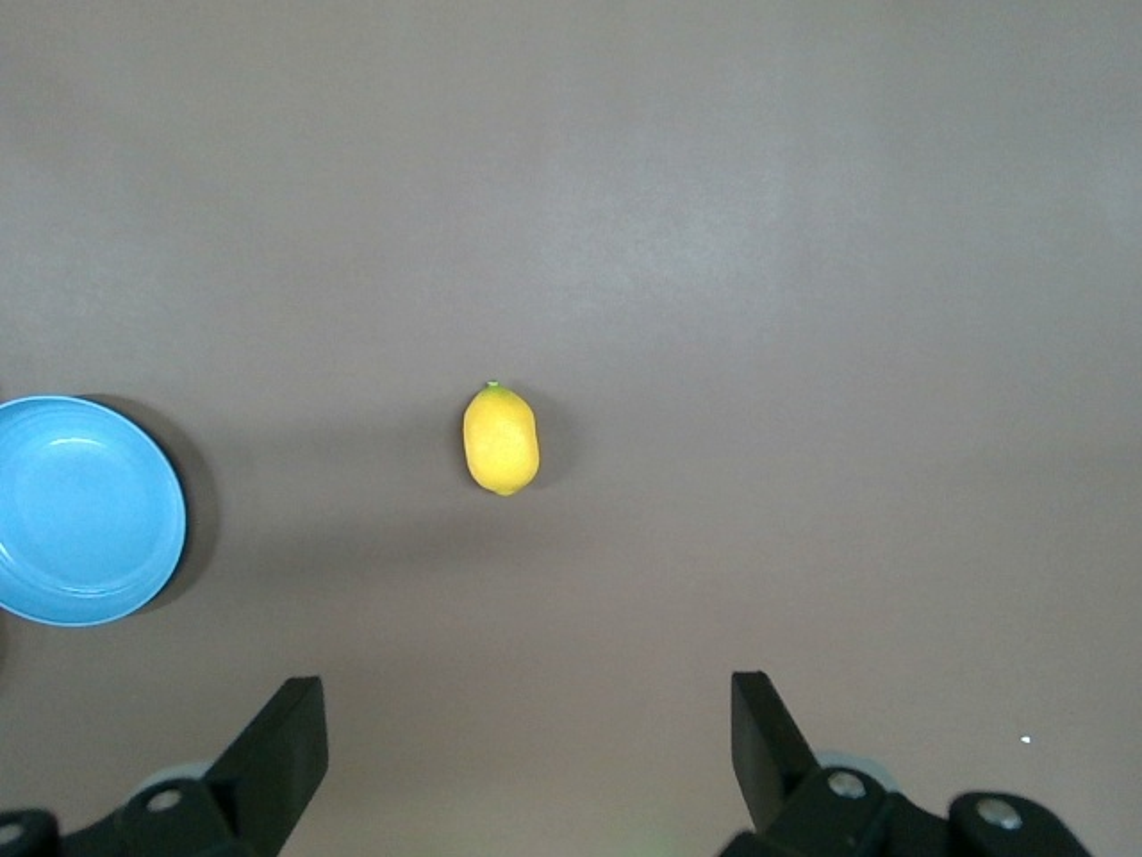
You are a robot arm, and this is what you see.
**After spinning the image a full circle, would the blue plate located at [93, 509] lie right or left of centre?**
left

**If you cut the picture in two and binned the half with the blue plate located at [93, 509], which half, left or right, did you bin?**
left

